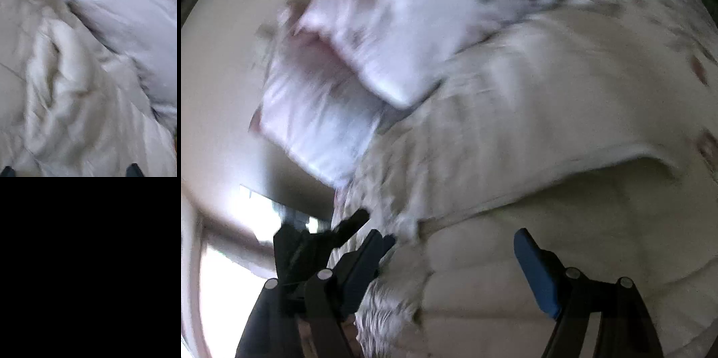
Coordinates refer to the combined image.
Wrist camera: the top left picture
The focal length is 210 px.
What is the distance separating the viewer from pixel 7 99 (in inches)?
4.28

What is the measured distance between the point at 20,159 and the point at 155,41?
0.24 metres

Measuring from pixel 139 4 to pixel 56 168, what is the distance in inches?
8.50

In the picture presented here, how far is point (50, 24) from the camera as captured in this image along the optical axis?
0.17 metres

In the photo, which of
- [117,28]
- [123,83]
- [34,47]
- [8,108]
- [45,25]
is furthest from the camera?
[117,28]

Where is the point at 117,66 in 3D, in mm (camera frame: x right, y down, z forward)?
(33, -25, 230)

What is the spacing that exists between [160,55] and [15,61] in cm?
22.3

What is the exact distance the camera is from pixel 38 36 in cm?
15.3

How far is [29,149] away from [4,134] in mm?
19

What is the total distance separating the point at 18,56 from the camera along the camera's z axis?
0.417ft

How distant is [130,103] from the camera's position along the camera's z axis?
229mm

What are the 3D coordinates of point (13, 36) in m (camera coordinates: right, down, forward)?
(-0.050, -0.037, 0.129)

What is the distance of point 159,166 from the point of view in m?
0.25

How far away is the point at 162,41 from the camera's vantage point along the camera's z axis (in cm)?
27.0

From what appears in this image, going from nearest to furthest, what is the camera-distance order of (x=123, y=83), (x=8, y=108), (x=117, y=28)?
(x=8, y=108), (x=123, y=83), (x=117, y=28)

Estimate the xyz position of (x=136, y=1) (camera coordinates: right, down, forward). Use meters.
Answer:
(0.062, -0.112, 0.239)

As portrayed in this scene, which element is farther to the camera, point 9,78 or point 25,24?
point 25,24

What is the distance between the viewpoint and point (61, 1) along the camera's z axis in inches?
8.34

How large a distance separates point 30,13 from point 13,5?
0.059 ft

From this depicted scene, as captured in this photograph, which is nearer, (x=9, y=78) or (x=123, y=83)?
(x=9, y=78)

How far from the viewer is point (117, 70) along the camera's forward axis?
8.94 inches

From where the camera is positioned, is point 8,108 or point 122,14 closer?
point 8,108
